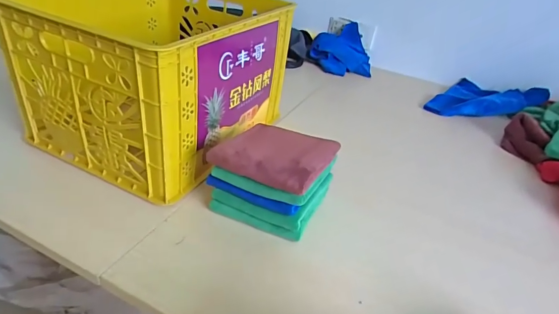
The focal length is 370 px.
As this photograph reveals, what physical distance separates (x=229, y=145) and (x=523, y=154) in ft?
2.971

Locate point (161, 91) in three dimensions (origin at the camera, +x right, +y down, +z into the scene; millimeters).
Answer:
(-175, -97, 557)

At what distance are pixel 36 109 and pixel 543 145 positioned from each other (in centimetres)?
128.0

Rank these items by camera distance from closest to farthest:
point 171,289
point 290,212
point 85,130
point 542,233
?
point 171,289
point 290,212
point 85,130
point 542,233

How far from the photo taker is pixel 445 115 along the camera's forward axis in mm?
1266

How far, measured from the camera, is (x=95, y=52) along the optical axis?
1.898ft

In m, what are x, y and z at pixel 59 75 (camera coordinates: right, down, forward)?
(-0.381, -0.141, 0.650)

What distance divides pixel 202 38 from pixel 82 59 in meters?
0.196

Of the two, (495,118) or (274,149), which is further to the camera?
(495,118)

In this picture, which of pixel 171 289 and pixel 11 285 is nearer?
pixel 171 289

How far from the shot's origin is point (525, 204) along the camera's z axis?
920 millimetres

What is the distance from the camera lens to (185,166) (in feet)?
2.241

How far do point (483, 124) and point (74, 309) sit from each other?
57.80 inches

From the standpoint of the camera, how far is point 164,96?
1.857 ft

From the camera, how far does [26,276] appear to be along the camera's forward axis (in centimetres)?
123.8

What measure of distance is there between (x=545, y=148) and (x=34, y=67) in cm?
127.0

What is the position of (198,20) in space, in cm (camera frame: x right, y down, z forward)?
(-23.0, -39.0, 107.1)

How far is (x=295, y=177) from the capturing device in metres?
0.561

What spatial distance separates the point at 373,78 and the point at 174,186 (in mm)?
1042

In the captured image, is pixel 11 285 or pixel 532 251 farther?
pixel 11 285

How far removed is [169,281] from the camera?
1.765 feet

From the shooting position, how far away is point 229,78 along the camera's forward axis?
71.4 cm

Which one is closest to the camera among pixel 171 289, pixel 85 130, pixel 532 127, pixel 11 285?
pixel 171 289
